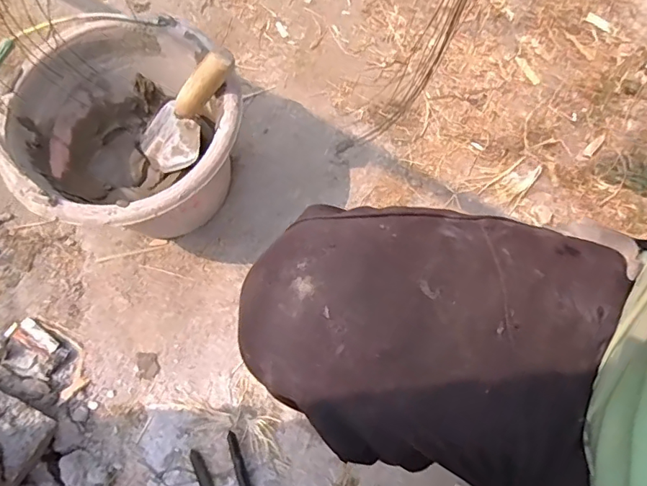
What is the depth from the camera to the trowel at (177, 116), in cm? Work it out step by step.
Edge pixels: (234, 60), (150, 166)
Real size parallel to the image plane ≈ 17.7 cm
Size in pixels = √((234 − 150)² + (166 − 60)²) = 135 px
Focal length ≈ 490 px
Distance from the camera = focal length × real size / size in pixels = 490 × 17.7 / 135 = 64.2 cm
